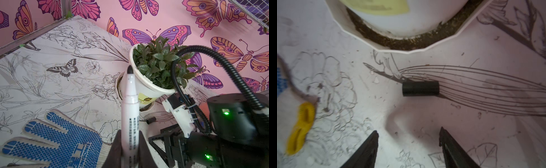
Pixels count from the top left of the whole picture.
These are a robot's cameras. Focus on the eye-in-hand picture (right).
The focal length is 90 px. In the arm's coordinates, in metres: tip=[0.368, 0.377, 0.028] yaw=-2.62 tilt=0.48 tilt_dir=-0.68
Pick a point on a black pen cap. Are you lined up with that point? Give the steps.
Black pen cap: pixel (420, 88)
Going straight down, the gripper lands at: (409, 130)
Offset right in the image: about 0.012 m
Offset up in the image: about 0.044 m
Image right, in the arm's axes = (cos(yaw), sin(yaw)) = (cos(-2.62), sin(-2.62)) = (-0.867, -0.498)
Image up, in the arm's axes = (-sin(yaw), cos(yaw)) = (0.498, -0.867)
Move = offset right * image right + offset up * image up = 0.012 * (-0.867, -0.498) + 0.044 * (0.498, -0.867) = (0.012, -0.044) m
New position = tip + move = (0.368, 0.377) + (0.012, -0.044) = (0.380, 0.333) m
Length of the move = sqrt(0.012^2 + (-0.044)^2) = 0.046 m
Lined up (within 0.02 m)? 0.046 >= 0.02, so no
